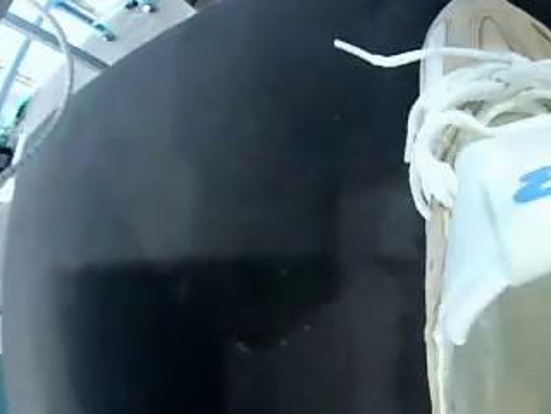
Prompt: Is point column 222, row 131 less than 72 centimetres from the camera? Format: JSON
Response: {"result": true}

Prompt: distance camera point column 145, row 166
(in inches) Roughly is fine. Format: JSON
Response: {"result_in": 14}

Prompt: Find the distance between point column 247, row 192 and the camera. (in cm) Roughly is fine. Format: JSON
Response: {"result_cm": 27}

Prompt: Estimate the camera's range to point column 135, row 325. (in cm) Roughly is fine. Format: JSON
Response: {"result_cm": 31}

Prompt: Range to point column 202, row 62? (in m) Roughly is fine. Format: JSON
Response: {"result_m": 0.35}

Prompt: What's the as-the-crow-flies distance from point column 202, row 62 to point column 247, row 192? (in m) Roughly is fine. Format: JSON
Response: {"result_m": 0.17}

